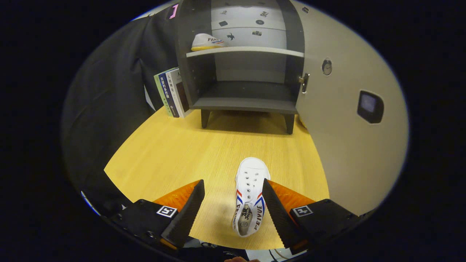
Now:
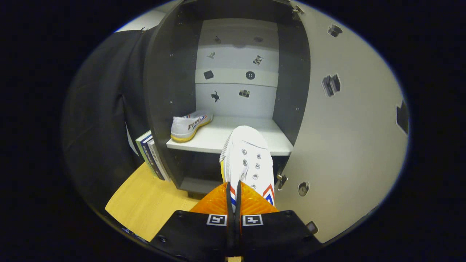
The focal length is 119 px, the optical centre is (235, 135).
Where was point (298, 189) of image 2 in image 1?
[322, 70]
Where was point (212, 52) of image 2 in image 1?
[224, 10]
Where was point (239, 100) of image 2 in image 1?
[252, 38]
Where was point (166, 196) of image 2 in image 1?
[177, 131]
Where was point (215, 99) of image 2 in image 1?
[231, 38]
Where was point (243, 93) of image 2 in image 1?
[255, 33]
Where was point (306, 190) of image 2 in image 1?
[330, 65]
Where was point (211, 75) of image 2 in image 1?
[225, 24]
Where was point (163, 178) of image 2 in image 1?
[177, 113]
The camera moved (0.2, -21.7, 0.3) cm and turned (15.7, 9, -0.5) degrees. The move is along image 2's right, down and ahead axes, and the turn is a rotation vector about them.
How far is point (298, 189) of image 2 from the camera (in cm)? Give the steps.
Same point in image 1: (322, 70)
Lens distortion: too large to triangulate
Depth: about 20.4 cm
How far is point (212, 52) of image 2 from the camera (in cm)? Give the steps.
Same point in image 1: (224, 10)
Lens distortion: too large to triangulate
Depth: about 35.8 cm
